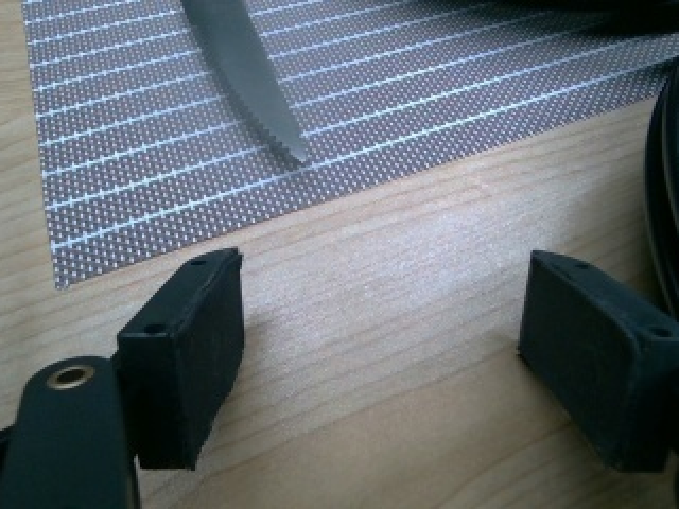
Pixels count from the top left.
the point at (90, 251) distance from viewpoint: 5 inches
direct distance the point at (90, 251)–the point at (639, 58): 7 inches
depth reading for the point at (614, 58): 6 inches
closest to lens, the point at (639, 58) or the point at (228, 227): the point at (228, 227)
